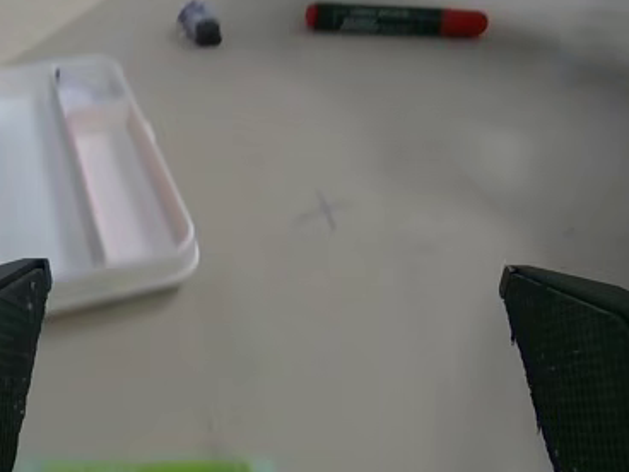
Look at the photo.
Report the point-to-point distance between pixel (29, 110) and pixel (414, 28).
A. 53 cm
B. 26 cm
B.
I'd like the distance from the camera to pixel (359, 168).
A. 16 cm
B. 33 cm
B.
What's the range from the camera to pixel (64, 199)?
A. 30 cm
B. 52 cm
C. 17 cm
A.
depth check: pixel (29, 110) vs pixel (147, 272), which is farther
A. pixel (147, 272)
B. pixel (29, 110)
B.
Pixel (361, 185) or pixel (202, 402), farther from camera?
A. pixel (202, 402)
B. pixel (361, 185)
B.
